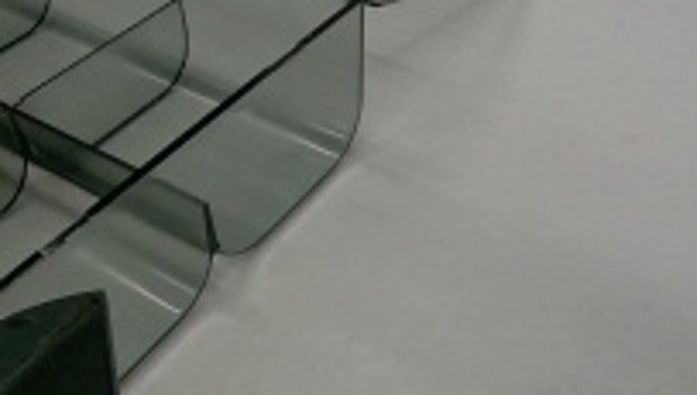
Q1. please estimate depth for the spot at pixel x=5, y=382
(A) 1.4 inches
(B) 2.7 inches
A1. B

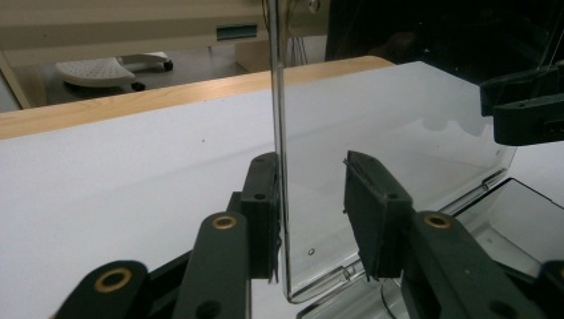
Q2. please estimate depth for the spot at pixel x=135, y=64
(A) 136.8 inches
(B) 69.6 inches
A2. B

